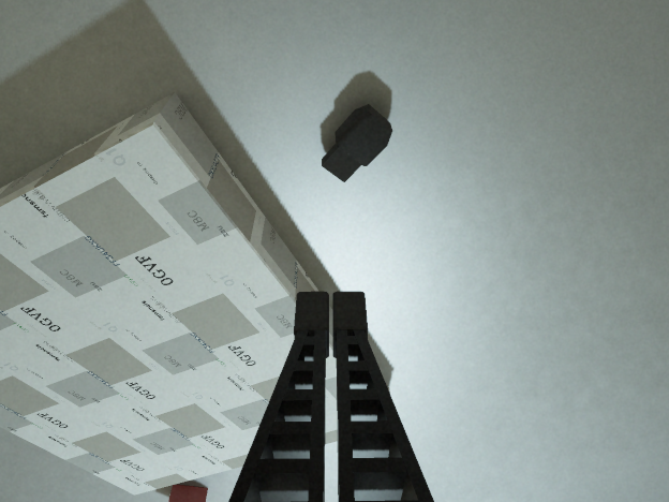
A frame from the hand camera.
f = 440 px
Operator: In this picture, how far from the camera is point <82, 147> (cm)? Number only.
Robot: 19.6
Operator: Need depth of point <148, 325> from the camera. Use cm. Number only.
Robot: 23.8
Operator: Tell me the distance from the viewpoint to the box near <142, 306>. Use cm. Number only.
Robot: 22.8
